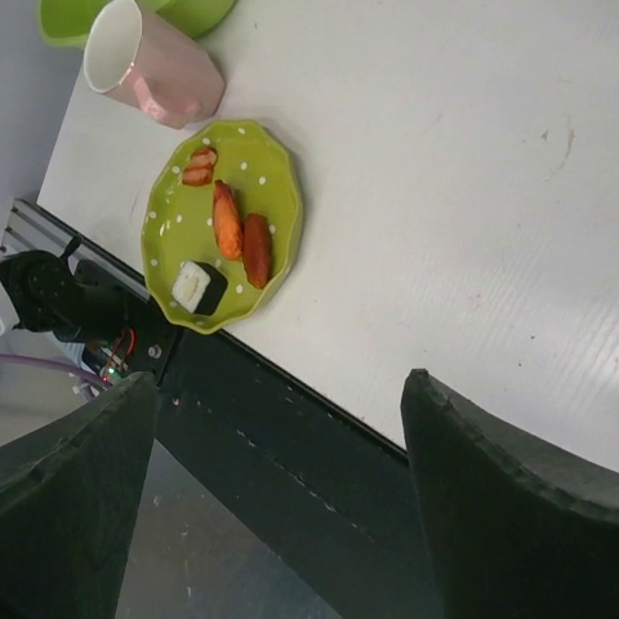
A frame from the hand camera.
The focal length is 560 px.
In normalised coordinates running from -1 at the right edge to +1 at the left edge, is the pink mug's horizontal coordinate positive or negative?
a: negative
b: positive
b
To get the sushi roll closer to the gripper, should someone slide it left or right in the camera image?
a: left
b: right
b
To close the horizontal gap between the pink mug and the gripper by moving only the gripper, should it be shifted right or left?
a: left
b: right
a
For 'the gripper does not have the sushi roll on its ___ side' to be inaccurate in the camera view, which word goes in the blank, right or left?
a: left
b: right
a
